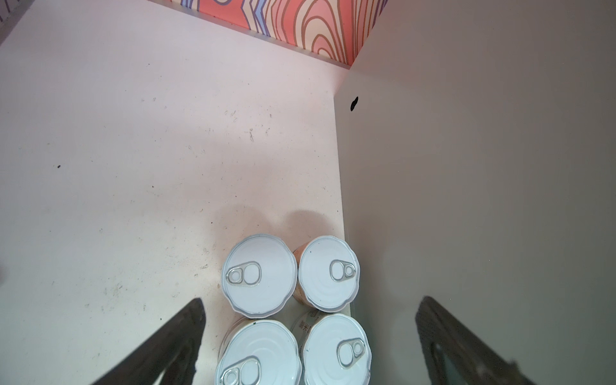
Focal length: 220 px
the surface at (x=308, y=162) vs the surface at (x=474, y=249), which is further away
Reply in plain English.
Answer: Between the surface at (x=308, y=162) and the surface at (x=474, y=249), the one lying at greater depth is the surface at (x=308, y=162).
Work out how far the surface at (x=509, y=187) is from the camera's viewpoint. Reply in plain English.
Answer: The distance between the lens and the surface at (x=509, y=187) is 136 mm.
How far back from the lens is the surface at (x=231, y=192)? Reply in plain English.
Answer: From where the picture was taken, the surface at (x=231, y=192) is about 295 mm away.
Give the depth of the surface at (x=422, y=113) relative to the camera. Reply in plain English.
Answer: From the viewpoint of this photo, the surface at (x=422, y=113) is 209 mm away.
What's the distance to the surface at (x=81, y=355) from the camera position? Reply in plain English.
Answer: In this image, the depth of the surface at (x=81, y=355) is roughly 199 mm.
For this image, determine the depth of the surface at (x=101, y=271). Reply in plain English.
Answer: In camera coordinates, the surface at (x=101, y=271) has a depth of 224 mm.
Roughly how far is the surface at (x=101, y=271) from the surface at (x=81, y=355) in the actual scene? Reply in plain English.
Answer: The distance of the surface at (x=101, y=271) from the surface at (x=81, y=355) is about 69 mm.
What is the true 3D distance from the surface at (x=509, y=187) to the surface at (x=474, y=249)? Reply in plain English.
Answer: Measured in 3D, the distance from the surface at (x=509, y=187) to the surface at (x=474, y=249) is 44 mm.
